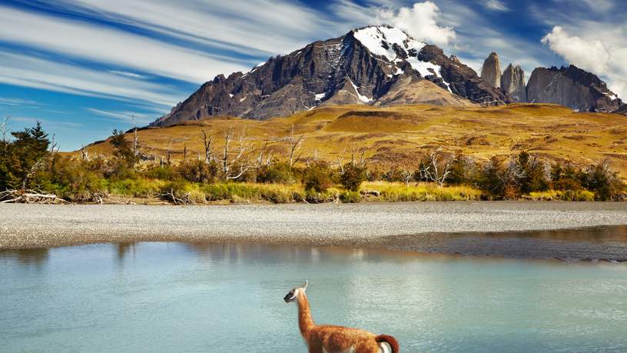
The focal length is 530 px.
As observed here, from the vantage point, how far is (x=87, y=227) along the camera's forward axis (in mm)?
21812

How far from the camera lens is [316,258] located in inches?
664

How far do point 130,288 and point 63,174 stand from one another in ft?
77.6

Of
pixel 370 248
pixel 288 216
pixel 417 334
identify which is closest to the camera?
pixel 417 334

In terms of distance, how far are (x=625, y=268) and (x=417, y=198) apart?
84.4 ft

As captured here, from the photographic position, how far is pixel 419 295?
12258 mm

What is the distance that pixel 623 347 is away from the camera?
8.82 meters

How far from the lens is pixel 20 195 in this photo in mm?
31219

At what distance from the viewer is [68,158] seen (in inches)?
1448

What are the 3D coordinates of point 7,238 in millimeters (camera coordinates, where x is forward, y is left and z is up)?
(18953, 10880, -2184)

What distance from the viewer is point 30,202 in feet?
102

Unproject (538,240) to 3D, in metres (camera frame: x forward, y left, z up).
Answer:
(20.83, -8.78, -2.49)

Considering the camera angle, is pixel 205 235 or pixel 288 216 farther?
pixel 288 216

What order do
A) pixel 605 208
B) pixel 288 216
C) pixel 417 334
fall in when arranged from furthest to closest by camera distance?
1. pixel 605 208
2. pixel 288 216
3. pixel 417 334

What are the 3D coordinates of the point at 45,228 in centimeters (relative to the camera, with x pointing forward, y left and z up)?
(2122, 1065, -205)

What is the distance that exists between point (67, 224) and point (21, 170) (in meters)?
12.3

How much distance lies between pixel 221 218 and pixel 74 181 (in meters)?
12.6

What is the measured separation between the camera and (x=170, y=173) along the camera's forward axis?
129 feet

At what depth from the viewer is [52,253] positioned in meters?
17.1

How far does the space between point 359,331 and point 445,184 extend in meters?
43.3

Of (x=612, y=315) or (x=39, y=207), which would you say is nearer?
(x=612, y=315)

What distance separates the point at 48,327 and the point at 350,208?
24506 mm

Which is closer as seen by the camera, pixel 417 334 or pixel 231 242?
pixel 417 334
